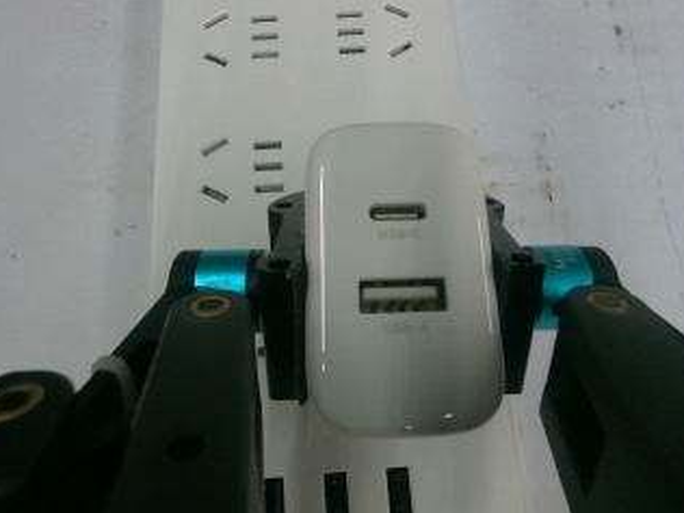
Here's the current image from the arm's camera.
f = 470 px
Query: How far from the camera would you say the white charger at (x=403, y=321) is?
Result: About 83 mm
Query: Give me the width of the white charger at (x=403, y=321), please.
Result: About 33 mm
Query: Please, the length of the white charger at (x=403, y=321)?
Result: About 59 mm
